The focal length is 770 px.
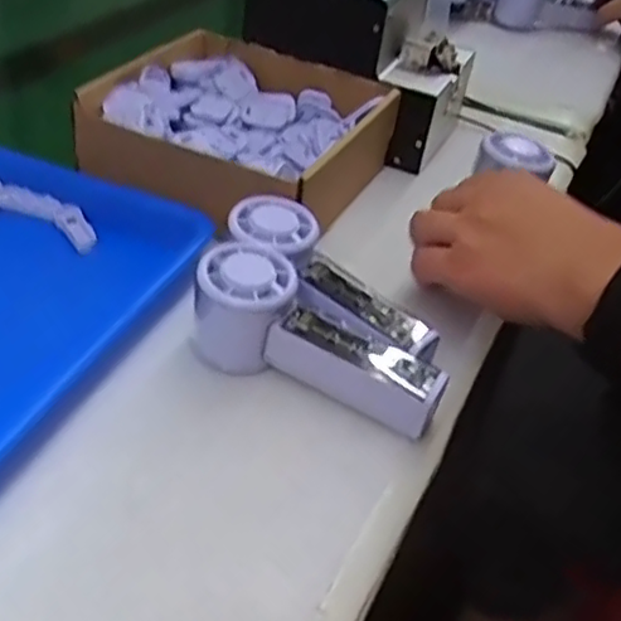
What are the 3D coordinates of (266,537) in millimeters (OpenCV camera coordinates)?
(-22, 111, 380)

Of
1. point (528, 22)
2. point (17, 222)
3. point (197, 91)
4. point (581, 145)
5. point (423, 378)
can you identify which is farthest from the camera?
point (528, 22)

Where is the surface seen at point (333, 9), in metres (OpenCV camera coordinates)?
(0.019, -0.254, 0.650)

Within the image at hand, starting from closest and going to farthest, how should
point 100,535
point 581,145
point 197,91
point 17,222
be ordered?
1. point 100,535
2. point 17,222
3. point 197,91
4. point 581,145

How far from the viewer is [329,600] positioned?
1.151 ft

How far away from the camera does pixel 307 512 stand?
0.397 meters

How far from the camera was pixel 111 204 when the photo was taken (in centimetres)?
55.6

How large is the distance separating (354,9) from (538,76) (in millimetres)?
500

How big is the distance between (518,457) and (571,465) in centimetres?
3.9

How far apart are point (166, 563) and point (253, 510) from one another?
0.051 meters

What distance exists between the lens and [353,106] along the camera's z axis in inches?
26.80

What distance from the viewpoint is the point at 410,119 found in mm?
661

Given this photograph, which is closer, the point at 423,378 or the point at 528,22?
the point at 423,378

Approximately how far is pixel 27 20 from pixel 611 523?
0.948 m

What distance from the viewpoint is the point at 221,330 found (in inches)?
18.15

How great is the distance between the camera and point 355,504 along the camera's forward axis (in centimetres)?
39.9

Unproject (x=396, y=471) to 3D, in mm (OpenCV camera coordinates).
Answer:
(45, 85, 411)

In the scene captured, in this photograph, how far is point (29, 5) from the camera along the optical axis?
1035mm

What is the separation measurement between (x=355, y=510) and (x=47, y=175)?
0.354 meters

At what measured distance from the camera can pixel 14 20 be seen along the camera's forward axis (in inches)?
40.84

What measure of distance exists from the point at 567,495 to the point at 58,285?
39.0cm

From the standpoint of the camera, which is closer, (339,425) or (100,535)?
(100,535)

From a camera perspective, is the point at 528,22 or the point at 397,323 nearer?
the point at 397,323
